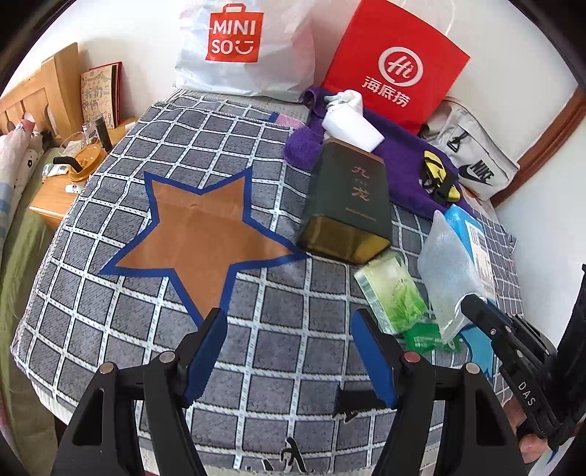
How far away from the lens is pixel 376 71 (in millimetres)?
282

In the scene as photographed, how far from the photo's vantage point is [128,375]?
61 mm

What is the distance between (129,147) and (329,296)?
0.307 m

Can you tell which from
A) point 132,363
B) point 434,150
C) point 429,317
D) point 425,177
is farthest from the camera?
point 434,150

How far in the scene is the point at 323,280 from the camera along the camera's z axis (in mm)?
218

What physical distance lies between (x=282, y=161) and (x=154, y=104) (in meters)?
0.239

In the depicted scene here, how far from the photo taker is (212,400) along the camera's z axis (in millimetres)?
146

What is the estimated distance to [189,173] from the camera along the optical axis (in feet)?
0.740

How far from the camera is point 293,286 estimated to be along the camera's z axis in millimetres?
207

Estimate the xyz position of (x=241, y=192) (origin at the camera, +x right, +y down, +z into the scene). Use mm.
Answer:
(-52, -67, 234)

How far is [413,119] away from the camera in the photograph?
13.78 inches

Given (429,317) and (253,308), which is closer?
(253,308)

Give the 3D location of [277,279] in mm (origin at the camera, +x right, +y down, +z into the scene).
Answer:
(-11, 23, 205)

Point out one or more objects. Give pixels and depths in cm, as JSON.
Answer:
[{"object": "blue tissue pack", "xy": [476, 242], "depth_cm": 24.3}]

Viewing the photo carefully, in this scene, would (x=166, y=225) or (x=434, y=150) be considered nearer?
(x=166, y=225)

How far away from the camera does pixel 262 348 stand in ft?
0.572

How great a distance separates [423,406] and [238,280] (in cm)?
17.0

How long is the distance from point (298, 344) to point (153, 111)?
377 millimetres
